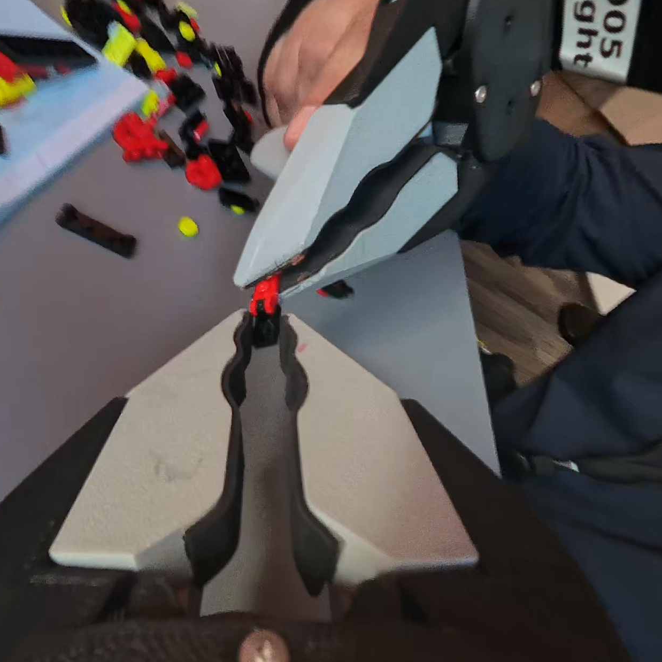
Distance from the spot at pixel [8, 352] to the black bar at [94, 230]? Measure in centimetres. Estimated: 6.0 cm.
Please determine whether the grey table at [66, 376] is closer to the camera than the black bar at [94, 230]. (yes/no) yes
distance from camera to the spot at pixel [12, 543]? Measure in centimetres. It's roughly 5.7 cm from the lens.
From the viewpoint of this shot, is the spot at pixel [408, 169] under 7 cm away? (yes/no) no
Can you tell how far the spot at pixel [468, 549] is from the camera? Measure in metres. That's 0.067 m.
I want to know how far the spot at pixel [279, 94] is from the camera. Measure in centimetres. The spot at pixel [279, 94] sits about 21.0 cm away.
